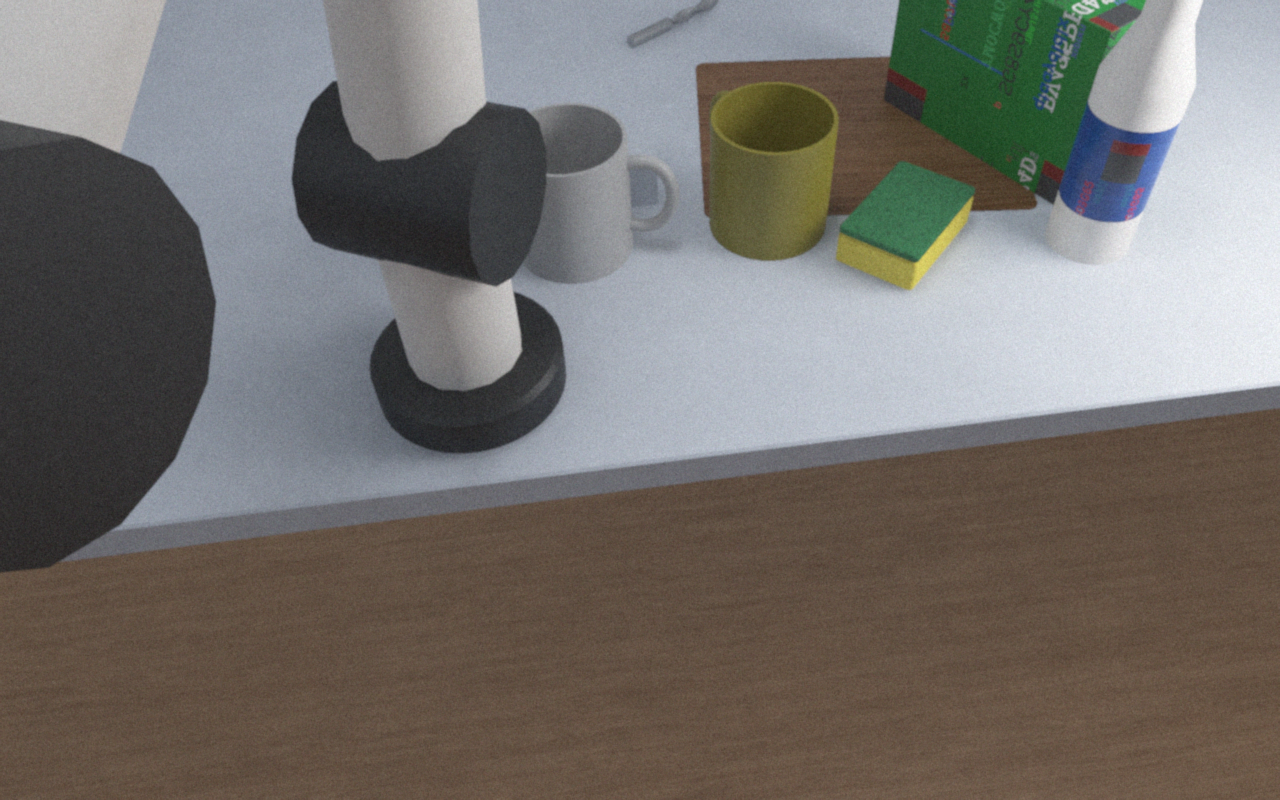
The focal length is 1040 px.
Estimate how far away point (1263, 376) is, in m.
0.687
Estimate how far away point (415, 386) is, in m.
0.664
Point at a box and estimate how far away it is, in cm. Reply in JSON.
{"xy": [1005, 76], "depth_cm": 78.9}
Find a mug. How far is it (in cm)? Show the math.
Location: (590, 198)
Edges: (599, 278), (606, 110)
Size in pixels = √((606 − 599)² + (278 − 110)²) = 168 px
Actual size ≈ 12.2 cm
Distance = focal length × actual size ÷ size in pixels = 1040 × 12.2 ÷ 168 = 75.5 cm
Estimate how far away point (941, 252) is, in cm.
77.4
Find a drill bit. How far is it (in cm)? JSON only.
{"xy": [668, 23], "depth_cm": 99.6}
